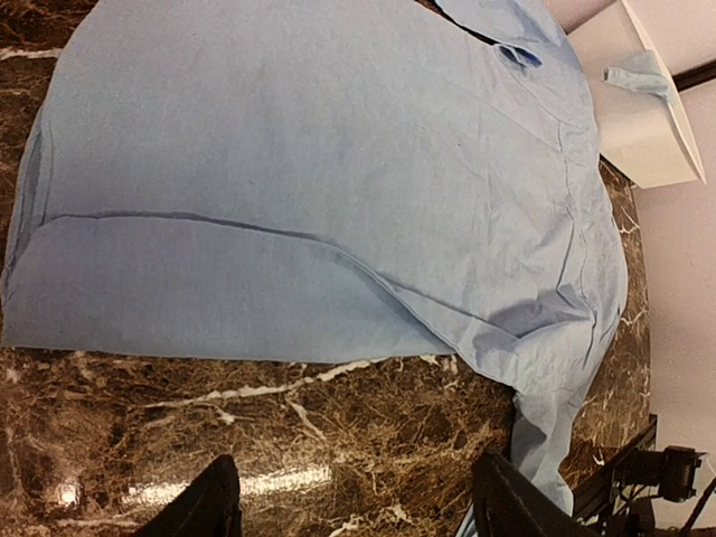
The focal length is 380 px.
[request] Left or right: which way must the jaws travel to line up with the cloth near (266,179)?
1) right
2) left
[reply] 2) left
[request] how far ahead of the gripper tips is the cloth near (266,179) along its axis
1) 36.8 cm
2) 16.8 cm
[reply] 2) 16.8 cm
